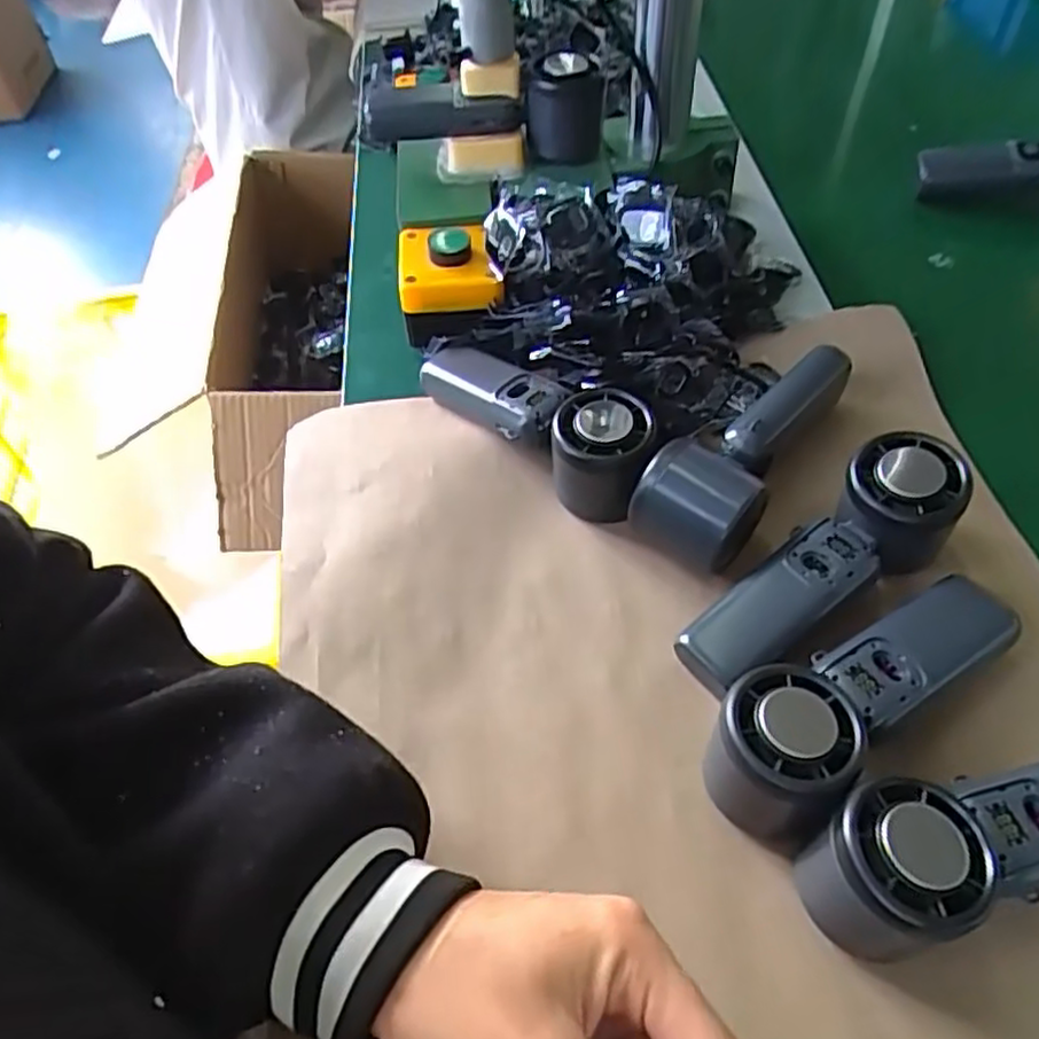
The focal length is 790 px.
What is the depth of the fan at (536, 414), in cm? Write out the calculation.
Endpoints: (420, 371), (645, 468)
Real size ≈ 14.3 cm
Size in the image = √((645 − 420)² + (468 − 371)²) = 245 px
Depth = focal length × real size ÷ size in the image = 790 × 14.3 ÷ 245 = 46.1 cm
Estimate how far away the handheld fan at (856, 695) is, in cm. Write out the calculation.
Endpoints: (720, 811), (964, 577)
Real size ≈ 15.0 cm
Size in the image = √((964 − 720)² + (811 − 577)²) = 338 px
Depth = focal length × real size ÷ size in the image = 790 × 15.0 ÷ 338 = 35.1 cm
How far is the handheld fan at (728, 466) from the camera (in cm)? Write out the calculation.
Endpoints: (829, 345), (686, 568)
Real size ≈ 14.8 cm
Size in the image = √((829 − 686)² + (568 − 345)²) = 265 px
Depth = focal length × real size ÷ size in the image = 790 × 14.8 ÷ 265 = 44.1 cm
